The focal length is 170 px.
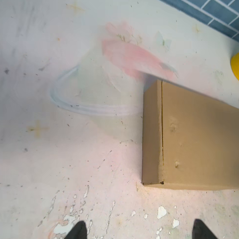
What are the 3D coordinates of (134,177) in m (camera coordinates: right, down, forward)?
(0.027, 0.093, 0.276)

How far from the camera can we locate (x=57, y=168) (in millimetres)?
239

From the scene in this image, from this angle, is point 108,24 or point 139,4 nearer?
point 108,24

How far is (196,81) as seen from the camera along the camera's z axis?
40.6 cm

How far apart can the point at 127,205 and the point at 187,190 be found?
131mm

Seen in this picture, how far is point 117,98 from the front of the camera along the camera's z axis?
0.307 meters

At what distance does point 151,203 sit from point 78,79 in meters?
0.233

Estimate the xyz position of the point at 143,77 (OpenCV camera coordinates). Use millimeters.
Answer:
(52, -78, 344)

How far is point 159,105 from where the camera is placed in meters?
0.273

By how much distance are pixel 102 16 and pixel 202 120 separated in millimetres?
274

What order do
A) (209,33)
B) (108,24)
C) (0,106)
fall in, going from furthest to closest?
(209,33) → (108,24) → (0,106)

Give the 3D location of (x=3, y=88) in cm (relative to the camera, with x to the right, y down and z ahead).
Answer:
(-15.3, -3.8, 24.7)

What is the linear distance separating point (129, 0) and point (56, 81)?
25.5 cm

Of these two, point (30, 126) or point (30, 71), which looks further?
point (30, 71)

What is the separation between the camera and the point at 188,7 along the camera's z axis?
1.594 ft

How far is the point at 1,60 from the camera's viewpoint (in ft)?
0.843

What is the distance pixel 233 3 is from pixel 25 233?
67.6 centimetres

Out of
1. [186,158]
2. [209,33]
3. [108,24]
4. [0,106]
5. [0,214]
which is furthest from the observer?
[209,33]

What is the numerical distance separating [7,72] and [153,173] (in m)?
0.249

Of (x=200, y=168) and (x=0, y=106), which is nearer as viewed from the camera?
(x=0, y=106)

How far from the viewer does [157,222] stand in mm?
266

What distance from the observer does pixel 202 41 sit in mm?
460

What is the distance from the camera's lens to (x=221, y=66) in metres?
0.467
